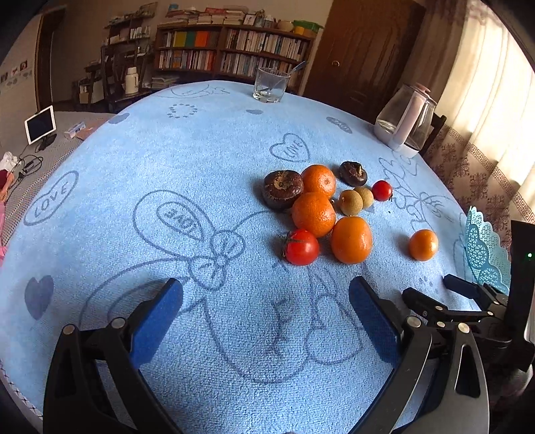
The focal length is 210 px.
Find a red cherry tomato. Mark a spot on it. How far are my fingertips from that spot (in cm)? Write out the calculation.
Where the fingertips would meet: pixel (265, 273), depth ~ 13.1 cm
Red cherry tomato: pixel (301, 247), depth ~ 14.6 cm
Ahead = object depth - fingertip depth = 14.6 - 13.1 = 1.5 cm
Right of the fingertips ~ 2.6 cm
Down from the fingertips ~ -1.5 cm
Straight-line distance = sqrt(ahead**2 + right**2 + down**2) = sqrt(1.5**2 + 2.6**2 + (-1.5)**2) = 3.4 cm
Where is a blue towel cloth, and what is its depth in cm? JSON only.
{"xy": [266, 347], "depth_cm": 10.7}
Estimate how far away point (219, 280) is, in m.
0.131
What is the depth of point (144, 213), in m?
0.148
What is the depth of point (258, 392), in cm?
8.6
